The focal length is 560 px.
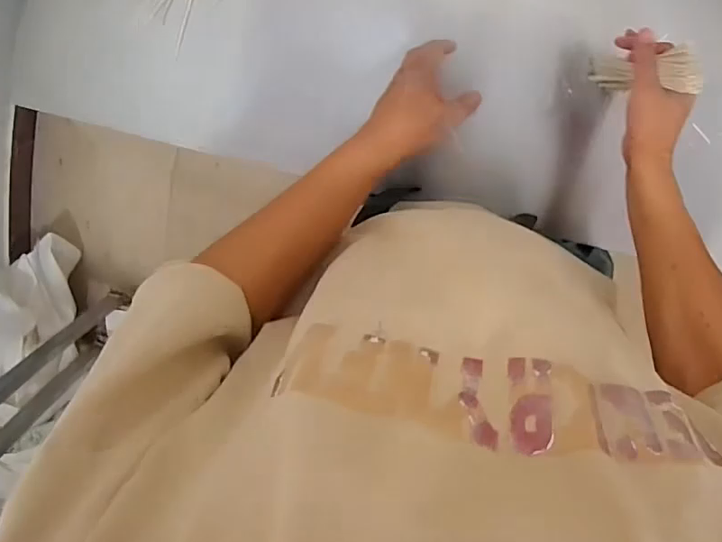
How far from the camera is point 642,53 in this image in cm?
44.7

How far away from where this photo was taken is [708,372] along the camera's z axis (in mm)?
391

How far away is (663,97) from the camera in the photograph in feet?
1.45

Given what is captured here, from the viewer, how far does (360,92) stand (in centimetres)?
70.3

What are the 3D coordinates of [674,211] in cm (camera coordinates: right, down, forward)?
(28.4, -5.1, 44.7)

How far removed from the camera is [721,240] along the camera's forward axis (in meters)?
1.21

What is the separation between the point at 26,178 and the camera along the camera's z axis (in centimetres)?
152.2

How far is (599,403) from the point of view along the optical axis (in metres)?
0.28

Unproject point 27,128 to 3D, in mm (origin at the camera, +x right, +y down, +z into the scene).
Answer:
(-1063, -387, 1456)

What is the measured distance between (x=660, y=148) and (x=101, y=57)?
2.401ft

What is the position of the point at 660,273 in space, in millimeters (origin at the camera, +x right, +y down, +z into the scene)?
(260, 6, 436)

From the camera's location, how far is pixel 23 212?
1.53 m

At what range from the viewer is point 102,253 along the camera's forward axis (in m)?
1.57

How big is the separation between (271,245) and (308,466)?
0.22 metres
